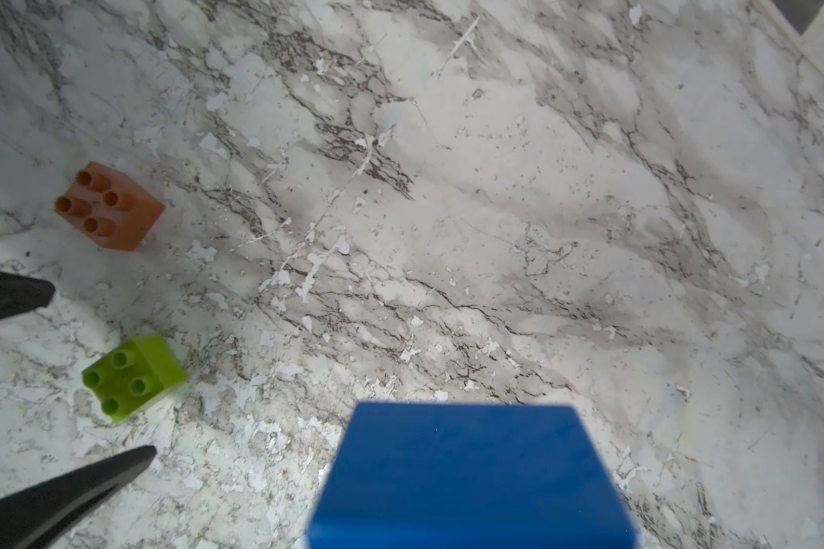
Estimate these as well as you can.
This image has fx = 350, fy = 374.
**The orange brick — left of the gripper or not?
a: No
b: Yes**
b: Yes

**What's the along-axis gap between the gripper tips and the orange brick?
a: 11.7 centimetres
b: 5.8 centimetres**
a: 11.7 centimetres

**Should the arm shift up or down, in the image from its camera, to be aimed at the orange brick?
a: up
b: down**
a: up

